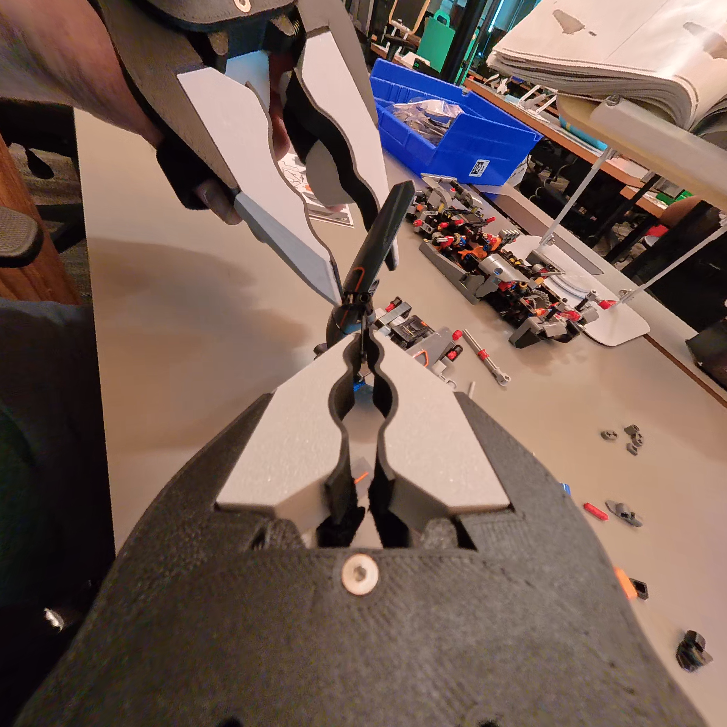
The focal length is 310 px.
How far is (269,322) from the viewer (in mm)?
225

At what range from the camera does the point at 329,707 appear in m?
0.04

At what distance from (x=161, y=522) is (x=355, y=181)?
0.15 m

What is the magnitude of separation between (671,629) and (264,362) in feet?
0.96

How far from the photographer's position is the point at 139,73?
4.07 inches

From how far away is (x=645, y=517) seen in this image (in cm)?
22.3

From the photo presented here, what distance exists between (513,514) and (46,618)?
20.4 cm

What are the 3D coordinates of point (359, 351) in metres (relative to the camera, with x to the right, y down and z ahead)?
(-0.002, -0.005, 0.124)

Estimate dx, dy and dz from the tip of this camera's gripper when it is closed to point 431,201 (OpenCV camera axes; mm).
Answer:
(81, -179, 213)

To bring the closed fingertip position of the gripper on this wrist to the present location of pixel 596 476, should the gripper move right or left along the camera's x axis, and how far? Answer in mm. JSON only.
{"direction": "right", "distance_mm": 178}

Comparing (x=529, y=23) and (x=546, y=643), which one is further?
(x=529, y=23)

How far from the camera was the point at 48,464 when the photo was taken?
179 mm

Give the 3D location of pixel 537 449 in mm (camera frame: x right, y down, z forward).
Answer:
(131, 65, 231)

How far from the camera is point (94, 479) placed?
185 millimetres

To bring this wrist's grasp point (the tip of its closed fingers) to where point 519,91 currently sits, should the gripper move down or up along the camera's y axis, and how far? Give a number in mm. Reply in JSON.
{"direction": "up", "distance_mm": 1751}

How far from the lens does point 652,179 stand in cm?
108.8

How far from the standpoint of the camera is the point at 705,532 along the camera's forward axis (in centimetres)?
23.3

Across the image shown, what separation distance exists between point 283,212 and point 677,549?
33.2 centimetres

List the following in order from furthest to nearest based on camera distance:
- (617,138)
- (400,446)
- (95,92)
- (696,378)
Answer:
(696,378) → (617,138) → (95,92) → (400,446)

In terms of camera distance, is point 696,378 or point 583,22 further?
point 696,378

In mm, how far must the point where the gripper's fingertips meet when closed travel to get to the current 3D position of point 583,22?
469

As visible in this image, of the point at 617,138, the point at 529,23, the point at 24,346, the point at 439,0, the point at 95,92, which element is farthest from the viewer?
the point at 439,0

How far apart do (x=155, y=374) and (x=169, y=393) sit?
1.5 cm

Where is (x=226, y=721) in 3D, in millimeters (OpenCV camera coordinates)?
(-16, 43, 36)

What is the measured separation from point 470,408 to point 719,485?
354 millimetres

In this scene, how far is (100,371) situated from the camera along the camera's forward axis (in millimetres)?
166
